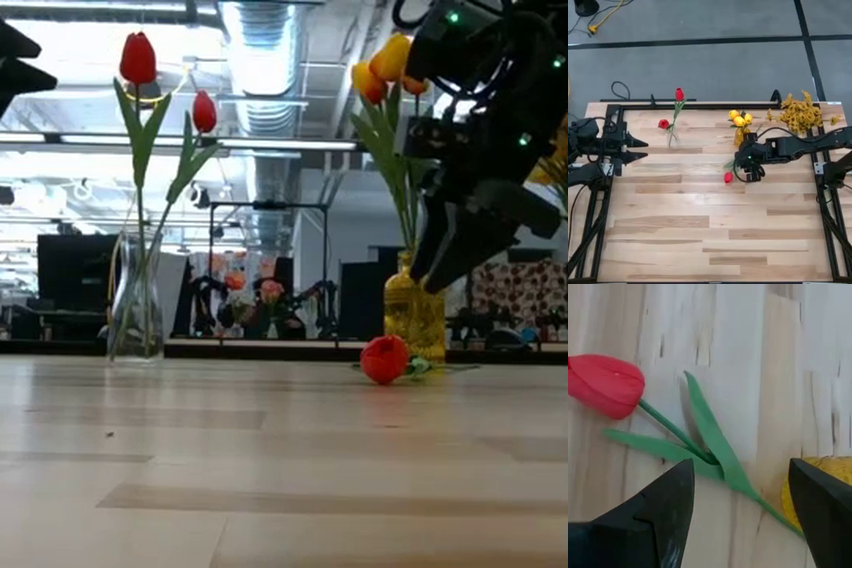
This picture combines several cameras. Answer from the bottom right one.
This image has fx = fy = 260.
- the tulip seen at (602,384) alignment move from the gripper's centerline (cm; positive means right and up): (-7, +3)
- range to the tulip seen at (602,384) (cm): 14
